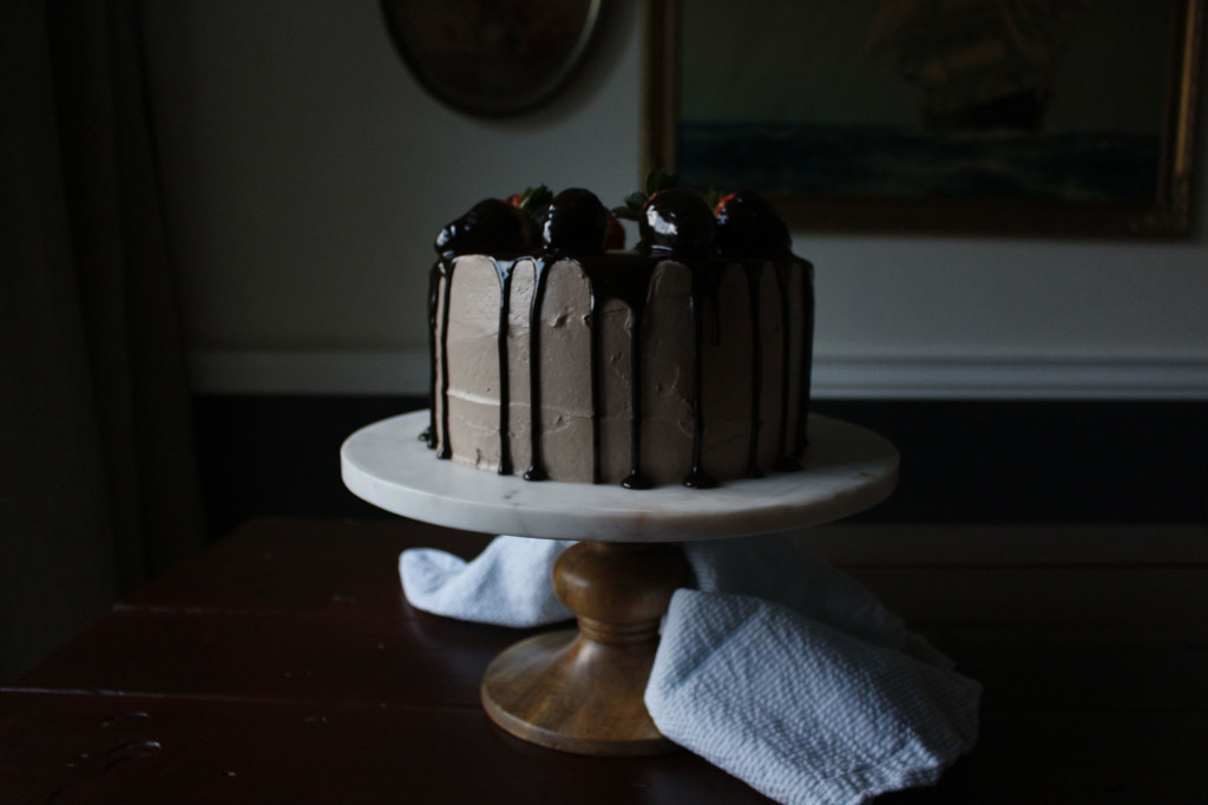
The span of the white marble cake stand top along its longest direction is 27.3 cm.
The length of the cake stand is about 28.8 cm.
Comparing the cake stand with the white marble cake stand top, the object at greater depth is the cake stand.
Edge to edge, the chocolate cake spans 20.3 cm.
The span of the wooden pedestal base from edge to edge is 12.7 cm.
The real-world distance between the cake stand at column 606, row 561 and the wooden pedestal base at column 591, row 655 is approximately 5.8 cm.
